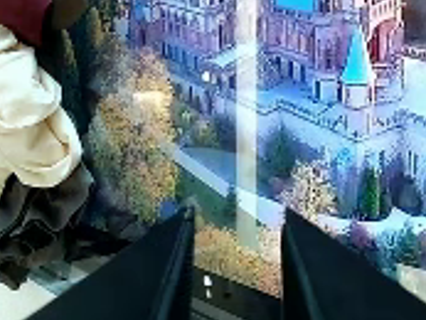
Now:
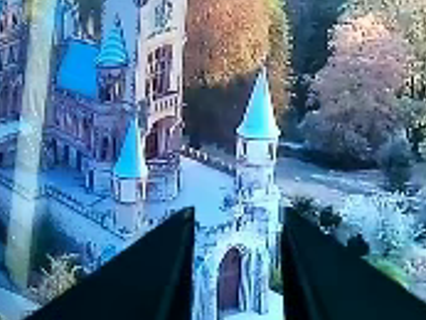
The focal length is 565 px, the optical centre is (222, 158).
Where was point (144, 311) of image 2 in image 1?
on the gripper
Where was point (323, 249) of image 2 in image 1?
on the gripper
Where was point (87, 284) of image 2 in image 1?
on the gripper
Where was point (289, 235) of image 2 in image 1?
on the gripper
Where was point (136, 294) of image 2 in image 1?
on the gripper
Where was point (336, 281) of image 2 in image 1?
on the gripper
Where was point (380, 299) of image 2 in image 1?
on the gripper
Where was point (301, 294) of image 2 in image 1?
on the gripper
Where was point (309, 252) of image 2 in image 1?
on the gripper
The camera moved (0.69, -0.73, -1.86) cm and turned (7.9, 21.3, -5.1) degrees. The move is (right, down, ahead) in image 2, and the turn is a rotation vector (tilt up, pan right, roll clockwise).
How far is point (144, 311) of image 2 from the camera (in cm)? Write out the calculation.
Match in image 1: it moves with the camera, so can't triangulate
Depth by eye ~ 10.9 cm
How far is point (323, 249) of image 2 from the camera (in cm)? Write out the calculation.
Match in image 1: it moves with the camera, so can't triangulate
Depth by eye ~ 13.4 cm
